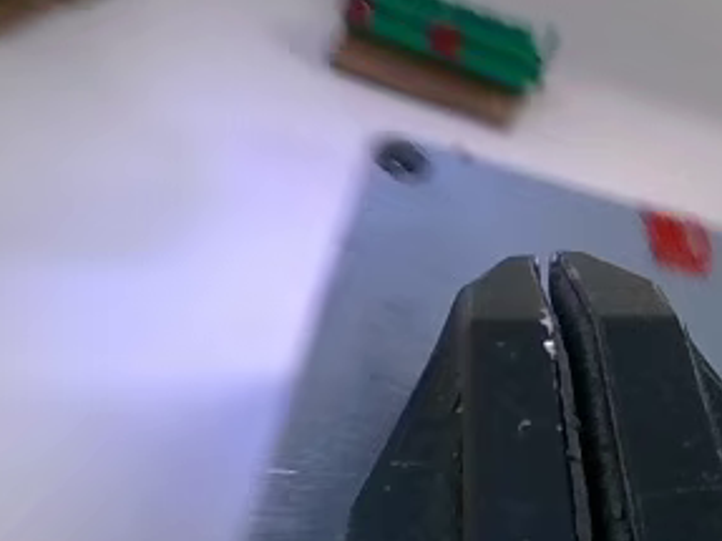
Q1. Need the farther of pixel (124,413) and pixel (662,471) from the camera.
A1. pixel (124,413)

Q2. Is pixel (547,398) nearer the camera than pixel (444,230) is? Write 1 for yes and 0 for no.
A2. 1

Q3. Tell me how far into the scene pixel (549,381) sits, measured from the camera. [centimeters] Digits only.
A3. 7.1

